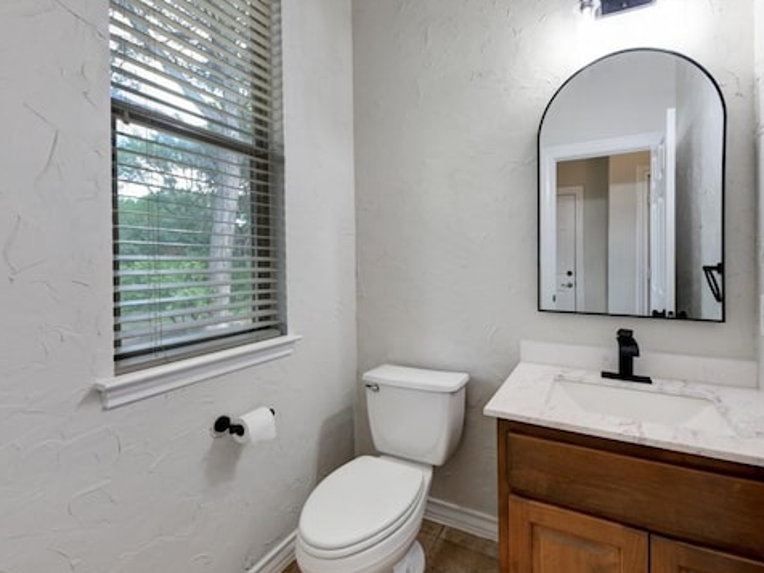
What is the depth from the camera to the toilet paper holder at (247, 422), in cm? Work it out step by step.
Edge pixels: (213, 422), (275, 422)
Real size across the view: about 20.2 cm
Size in the image = 275 - 213 = 62 px
Focal length: about 380 px
Distance = focal length * real size / size in the image = 380 * 20.2 / 62 = 123.8 cm
